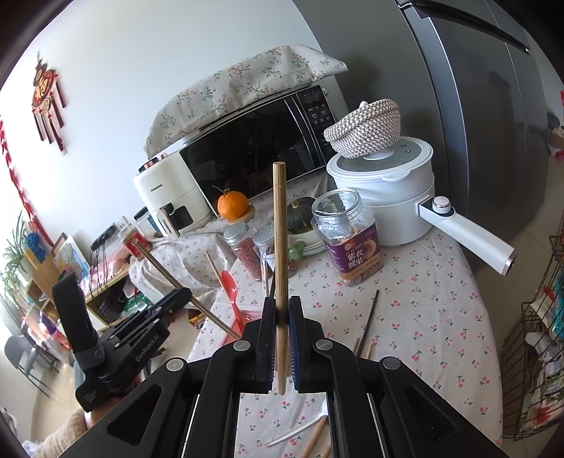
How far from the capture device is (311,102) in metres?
0.495

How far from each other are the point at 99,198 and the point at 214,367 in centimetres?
125.3

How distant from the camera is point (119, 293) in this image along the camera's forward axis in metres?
0.906

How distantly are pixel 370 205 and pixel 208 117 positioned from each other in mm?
450

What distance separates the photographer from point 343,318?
1.176 ft

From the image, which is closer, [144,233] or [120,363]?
[120,363]

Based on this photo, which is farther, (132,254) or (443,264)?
(132,254)

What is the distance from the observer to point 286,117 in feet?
1.682

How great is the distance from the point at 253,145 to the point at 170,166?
0.293m

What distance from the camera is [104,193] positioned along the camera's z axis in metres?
0.816

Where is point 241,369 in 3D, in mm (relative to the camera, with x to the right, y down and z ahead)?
(-15, 44, 69)

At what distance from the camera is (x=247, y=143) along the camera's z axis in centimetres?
54.5

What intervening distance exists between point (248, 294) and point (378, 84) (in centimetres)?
69.6

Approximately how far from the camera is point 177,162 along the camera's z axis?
2.036ft

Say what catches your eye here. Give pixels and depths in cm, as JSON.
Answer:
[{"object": "single chopstick", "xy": [280, 229], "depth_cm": 11.1}, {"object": "red spoon", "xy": [230, 285], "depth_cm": 32.1}]

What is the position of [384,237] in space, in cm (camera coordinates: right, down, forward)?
(20.4, -2.0, 40.6)

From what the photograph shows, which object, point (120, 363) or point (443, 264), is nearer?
point (120, 363)

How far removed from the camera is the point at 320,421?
0.747ft
